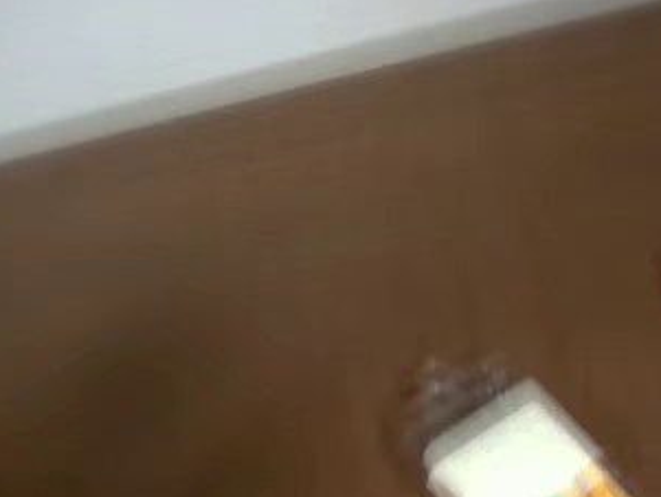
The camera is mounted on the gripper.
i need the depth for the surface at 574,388 37.6 cm
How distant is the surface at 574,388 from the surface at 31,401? 33.4 cm
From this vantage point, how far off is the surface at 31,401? 45.2 cm
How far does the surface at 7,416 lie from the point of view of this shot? 44.8 cm
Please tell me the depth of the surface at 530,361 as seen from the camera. 39.3 cm
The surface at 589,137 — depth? 49.9 cm
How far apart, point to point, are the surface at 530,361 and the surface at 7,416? 32.9 cm
